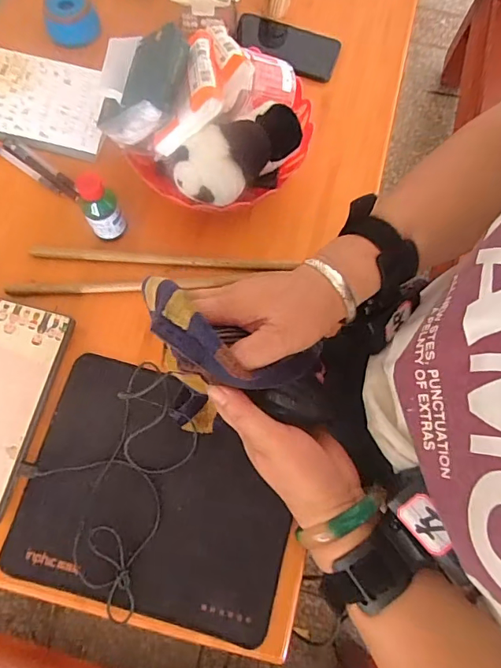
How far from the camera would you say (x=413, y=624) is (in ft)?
0.906

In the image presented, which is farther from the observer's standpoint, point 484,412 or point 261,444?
point 261,444

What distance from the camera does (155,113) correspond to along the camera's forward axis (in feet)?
1.622

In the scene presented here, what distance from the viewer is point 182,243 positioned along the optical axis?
0.624 m

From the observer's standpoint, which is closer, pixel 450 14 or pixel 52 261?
pixel 52 261

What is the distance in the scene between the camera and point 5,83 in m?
0.642

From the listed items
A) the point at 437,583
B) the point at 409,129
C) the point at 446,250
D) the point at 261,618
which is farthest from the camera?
the point at 409,129

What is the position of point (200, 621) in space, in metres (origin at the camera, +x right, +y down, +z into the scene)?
(-0.052, 0.300, 0.477)

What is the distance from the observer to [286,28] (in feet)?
2.336

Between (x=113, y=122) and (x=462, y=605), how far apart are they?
54.4 cm

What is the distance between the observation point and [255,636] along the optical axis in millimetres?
478

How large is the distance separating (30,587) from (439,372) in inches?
18.68

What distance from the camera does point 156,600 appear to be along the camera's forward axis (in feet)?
1.568

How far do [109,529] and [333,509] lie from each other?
30.7cm

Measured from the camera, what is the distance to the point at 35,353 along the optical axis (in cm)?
51.9

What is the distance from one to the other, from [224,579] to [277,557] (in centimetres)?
6.3

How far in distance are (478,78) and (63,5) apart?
1.216 m

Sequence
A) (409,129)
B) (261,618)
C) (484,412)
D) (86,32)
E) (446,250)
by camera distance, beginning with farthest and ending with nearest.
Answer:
(409,129) > (86,32) > (261,618) > (446,250) > (484,412)

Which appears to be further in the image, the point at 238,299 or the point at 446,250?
the point at 446,250

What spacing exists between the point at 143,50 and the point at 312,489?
0.498 meters

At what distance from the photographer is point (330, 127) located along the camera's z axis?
0.680 meters

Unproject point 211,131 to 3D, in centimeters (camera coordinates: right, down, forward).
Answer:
(-4.4, -22.7, 51.0)

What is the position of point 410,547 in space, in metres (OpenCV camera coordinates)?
(0.102, 0.135, 0.289)
